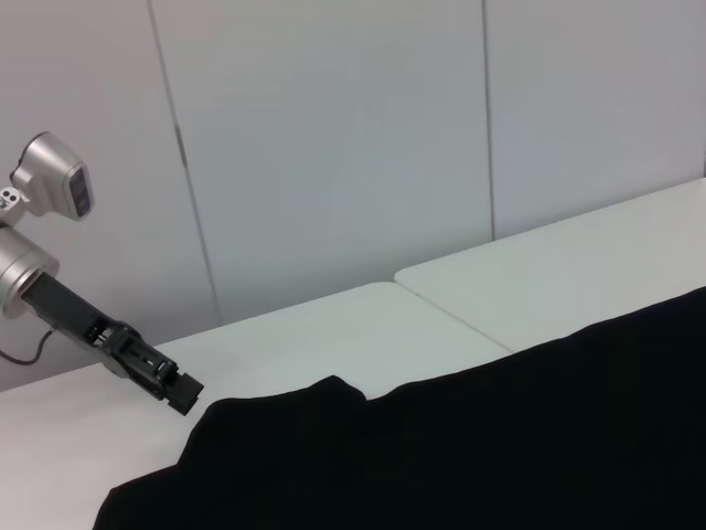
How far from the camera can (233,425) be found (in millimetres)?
574

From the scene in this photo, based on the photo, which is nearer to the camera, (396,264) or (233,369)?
(233,369)

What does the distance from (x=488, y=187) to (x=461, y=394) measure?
0.42 meters

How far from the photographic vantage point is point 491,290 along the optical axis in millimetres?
777

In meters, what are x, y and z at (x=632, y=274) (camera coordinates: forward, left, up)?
(0.766, -0.311, -0.008)

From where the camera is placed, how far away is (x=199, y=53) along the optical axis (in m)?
0.74

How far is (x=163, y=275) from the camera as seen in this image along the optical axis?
80.3 cm

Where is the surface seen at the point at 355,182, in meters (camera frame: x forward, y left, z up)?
(0.851, 0.005, 0.108)

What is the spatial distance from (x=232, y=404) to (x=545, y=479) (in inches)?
11.18

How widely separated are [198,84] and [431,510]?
20.73 inches

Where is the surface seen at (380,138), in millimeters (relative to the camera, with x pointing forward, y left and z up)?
(844, -26, 163)

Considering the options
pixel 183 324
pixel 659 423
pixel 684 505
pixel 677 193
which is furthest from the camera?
pixel 677 193

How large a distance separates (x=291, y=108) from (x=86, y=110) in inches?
8.83

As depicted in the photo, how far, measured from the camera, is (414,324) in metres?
0.72

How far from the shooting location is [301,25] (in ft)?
2.52

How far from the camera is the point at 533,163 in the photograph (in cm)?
94.0

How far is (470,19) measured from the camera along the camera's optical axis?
83.6 centimetres

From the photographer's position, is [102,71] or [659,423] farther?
[102,71]

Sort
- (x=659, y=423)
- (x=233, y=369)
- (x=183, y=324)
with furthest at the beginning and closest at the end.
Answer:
(x=183, y=324) → (x=233, y=369) → (x=659, y=423)

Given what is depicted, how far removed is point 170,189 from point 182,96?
4.16 inches

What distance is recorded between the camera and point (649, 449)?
18.77 inches

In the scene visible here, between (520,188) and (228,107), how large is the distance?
1.384 feet

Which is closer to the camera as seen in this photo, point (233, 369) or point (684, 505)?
point (684, 505)
